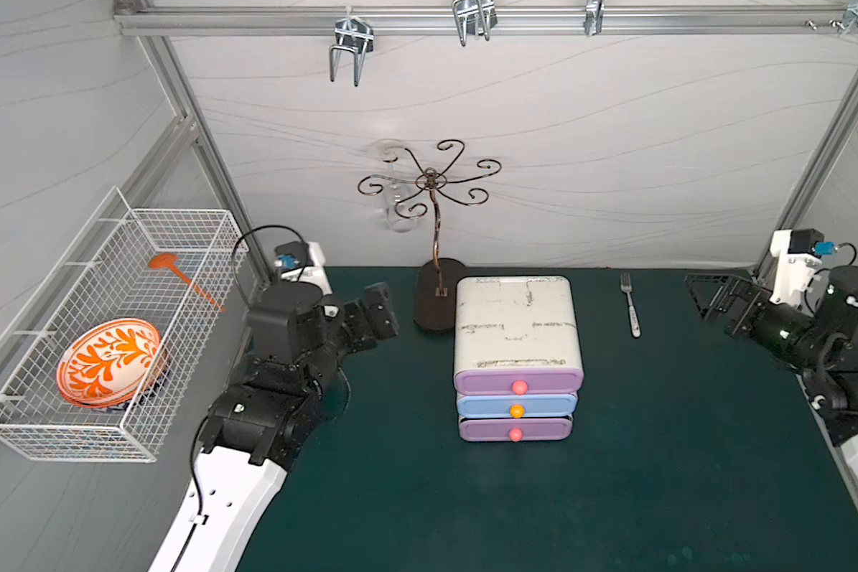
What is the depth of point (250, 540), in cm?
45.8
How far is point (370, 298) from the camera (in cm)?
62.6
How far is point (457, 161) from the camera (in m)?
0.975
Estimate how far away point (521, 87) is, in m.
0.928
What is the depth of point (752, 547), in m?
0.845
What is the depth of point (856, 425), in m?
0.480
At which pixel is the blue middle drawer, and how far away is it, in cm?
(468, 406), 86.5 cm
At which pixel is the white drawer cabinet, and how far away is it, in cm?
(518, 321), 84.8 cm
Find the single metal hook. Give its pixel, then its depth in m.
(594, 16), 0.799 m
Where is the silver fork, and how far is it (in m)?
(626, 279), 1.214 m
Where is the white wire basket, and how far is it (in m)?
(99, 353), 0.643 m
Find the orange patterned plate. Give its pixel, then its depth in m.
(110, 363), 0.649 m
